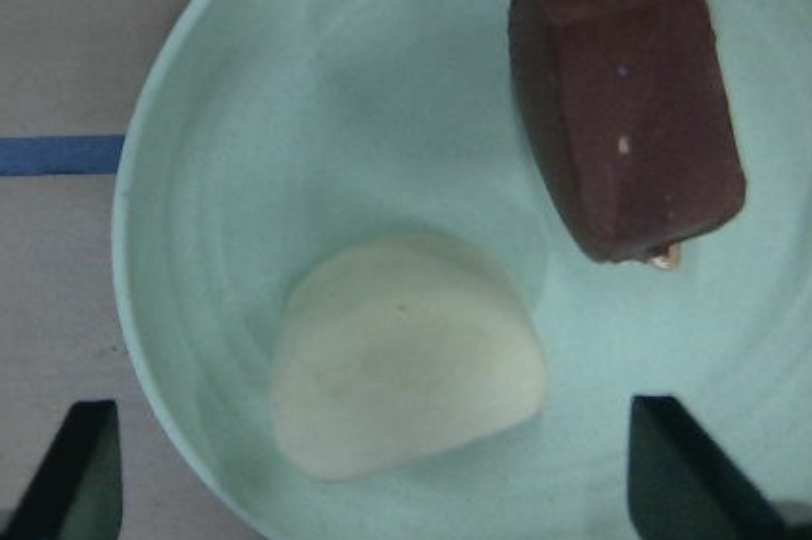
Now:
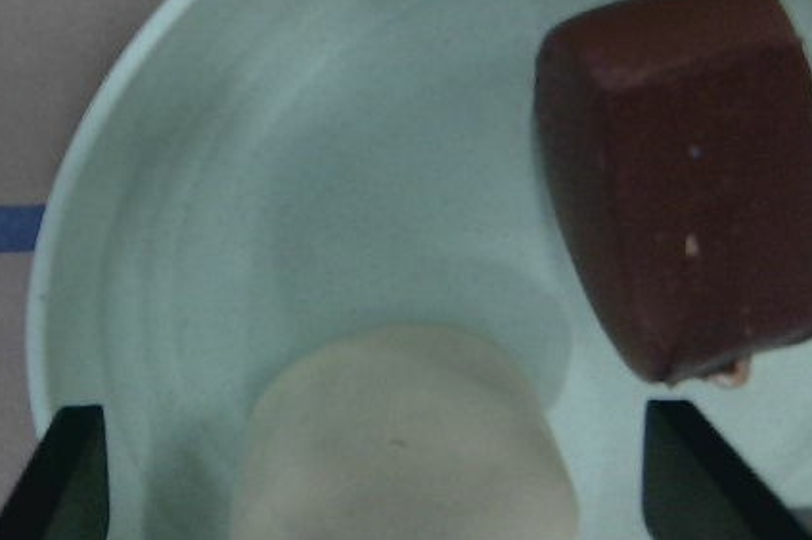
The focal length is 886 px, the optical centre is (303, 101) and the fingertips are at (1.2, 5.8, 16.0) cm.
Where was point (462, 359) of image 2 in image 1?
[454, 255]
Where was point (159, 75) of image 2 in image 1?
[216, 22]
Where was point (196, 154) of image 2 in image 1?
[242, 92]
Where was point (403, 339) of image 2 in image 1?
[406, 241]
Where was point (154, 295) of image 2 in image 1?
[208, 210]
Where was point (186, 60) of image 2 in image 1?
[236, 13]
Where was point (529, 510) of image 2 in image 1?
[507, 367]
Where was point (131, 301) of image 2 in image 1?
[190, 215]
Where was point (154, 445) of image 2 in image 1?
[206, 332]
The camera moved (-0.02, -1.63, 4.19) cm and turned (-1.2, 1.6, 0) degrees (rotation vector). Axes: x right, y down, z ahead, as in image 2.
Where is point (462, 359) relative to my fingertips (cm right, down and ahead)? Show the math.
Same point in image 1: (454, 255)
Lens distortion: small
Without the rotation = (454, 255) rotated by (1.2, -1.6, 0) degrees = (428, 235)
Parallax in y = 235 − 359 = -124 px
Pixels from centre = 235 − 101 = 134 px
Depth = (focal length × move down − pixels from centre × move ahead) ÷ parallax = (886 × (-1.63) − 134 × 4.19) ÷ (-124) = (-1444.18 − 561.46) ÷ (-124) = -2005.64 ÷ (-124) = 16.2 cm
Right of the camera = (x − centre x) × depth ÷ focal length = (462 − 303) × 16.2 ÷ 886 = 2.9 cm
Down from the camera = (y − centre y) × depth ÷ focal length = (359 − 101) × 16.2 ÷ 886 = 4.7 cm
Offset = (right, down, depth) − fingertips = (2.9, 4.7, 16.2) − (1.2, 5.8, 16.0) = (1.7, -1.1, 0.2) cm
Would closing now pinch that exact spot? maybe
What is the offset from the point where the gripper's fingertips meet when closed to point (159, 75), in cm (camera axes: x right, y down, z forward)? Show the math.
Same point in image 1: (216, 22)
Lens distortion: small
Without the rotation = (216, 22) rotated by (1.2, -1.6, 0) degrees = (191, 3)
Parallax in y = 3 − 75 = -72 px
Pixels from centre = 3 − 101 = -98 px
Depth = (focal length × move down − pixels from centre × move ahead) ÷ parallax = (886 × (-1.63) − (-98) × 4.19) ÷ (-72) = (-1444.18 − (-410.62)) ÷ (-72) = -1033.56 ÷ (-72) = 14.4 cm
Right of the camera = (x − centre x) × depth ÷ focal length = (159 − 303) × 14.4 ÷ 886 = -2.3 cm
Down from the camera = (y − centre y) × depth ÷ focal length = (75 − 101) × 14.4 ÷ 886 = -0.4 cm
Offset = (right, down, depth) − fingertips = (-2.3, -0.4, 14.4) − (1.2, 5.8, 16.0) = (-3.5, -6.2, -1.6) cm
Would closing now pinch that exact spot? no
